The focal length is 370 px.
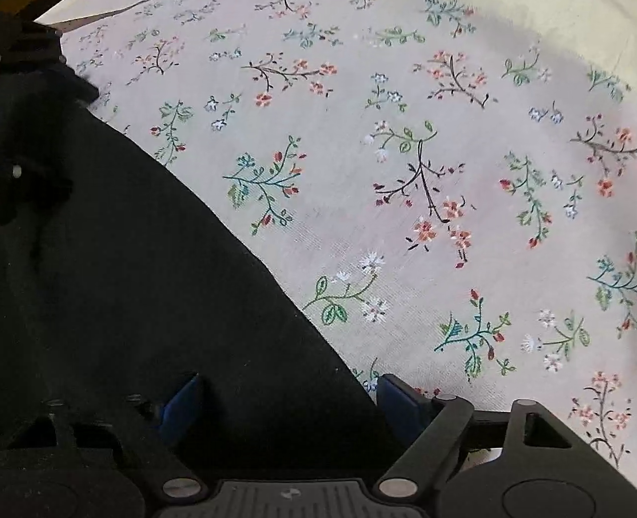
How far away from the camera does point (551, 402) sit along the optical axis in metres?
0.146

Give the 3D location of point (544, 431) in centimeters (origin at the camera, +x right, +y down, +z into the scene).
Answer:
(5.7, 4.1, 7.2)

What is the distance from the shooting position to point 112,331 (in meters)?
0.158

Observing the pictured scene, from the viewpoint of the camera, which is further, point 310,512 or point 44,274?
point 44,274

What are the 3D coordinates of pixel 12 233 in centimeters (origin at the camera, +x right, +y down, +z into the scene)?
(-17.8, -1.9, 16.2)

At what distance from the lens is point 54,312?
0.523 feet

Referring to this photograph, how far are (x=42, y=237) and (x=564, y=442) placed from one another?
0.248 meters

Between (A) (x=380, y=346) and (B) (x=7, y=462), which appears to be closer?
(B) (x=7, y=462)

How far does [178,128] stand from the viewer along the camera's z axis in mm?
219

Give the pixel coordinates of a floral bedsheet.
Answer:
[439, 163]

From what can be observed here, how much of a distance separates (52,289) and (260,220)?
12.2cm

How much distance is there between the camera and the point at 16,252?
161 millimetres

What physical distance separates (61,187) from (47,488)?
0.643ft

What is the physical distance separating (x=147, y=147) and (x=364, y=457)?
217 mm

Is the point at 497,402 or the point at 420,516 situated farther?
the point at 497,402

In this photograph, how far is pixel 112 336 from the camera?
0.513ft

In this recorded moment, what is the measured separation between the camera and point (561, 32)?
18.2 centimetres

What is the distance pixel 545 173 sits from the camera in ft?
0.590
